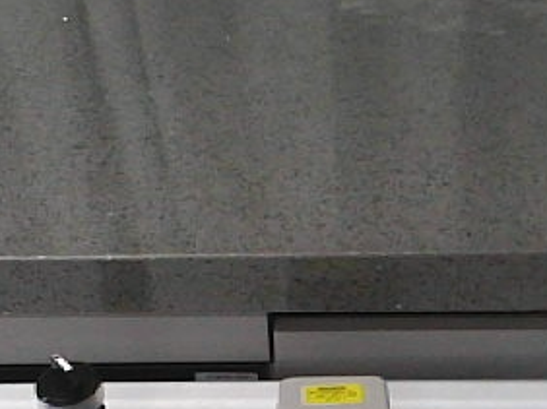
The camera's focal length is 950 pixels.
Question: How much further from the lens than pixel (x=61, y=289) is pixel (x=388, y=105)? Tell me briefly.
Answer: Taking pixel (x=61, y=289) as the reference, pixel (x=388, y=105) is farther away by 0.144 m.

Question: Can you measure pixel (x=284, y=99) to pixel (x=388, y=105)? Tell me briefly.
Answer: The actual distance between pixel (x=284, y=99) and pixel (x=388, y=105) is close to 0.076 m.

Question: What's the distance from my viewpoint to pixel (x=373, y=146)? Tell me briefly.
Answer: Pixel (x=373, y=146) has a depth from the camera of 0.624 m.

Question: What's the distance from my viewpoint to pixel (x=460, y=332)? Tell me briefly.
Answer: The camera sees pixel (x=460, y=332) at a depth of 0.545 m.

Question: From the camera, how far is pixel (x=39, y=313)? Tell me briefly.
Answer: The range from the camera to pixel (x=39, y=313) is 0.546 m.

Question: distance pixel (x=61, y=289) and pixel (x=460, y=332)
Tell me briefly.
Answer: Going straight from pixel (x=61, y=289) to pixel (x=460, y=332) covers 0.230 m.

